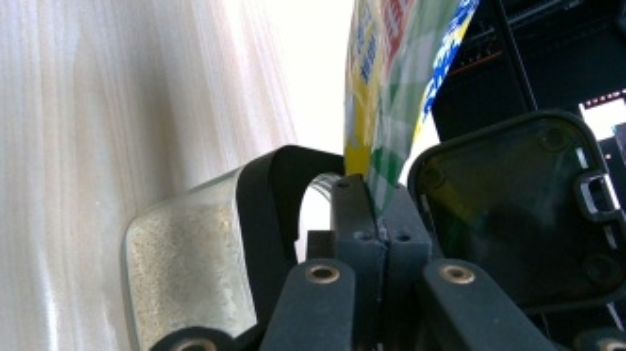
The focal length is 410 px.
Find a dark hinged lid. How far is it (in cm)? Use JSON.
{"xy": [525, 212], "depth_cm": 16.2}
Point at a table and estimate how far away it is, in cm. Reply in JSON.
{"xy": [72, 99], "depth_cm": 16.2}
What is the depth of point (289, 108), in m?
0.295
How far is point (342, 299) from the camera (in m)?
0.065
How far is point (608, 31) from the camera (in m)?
1.717
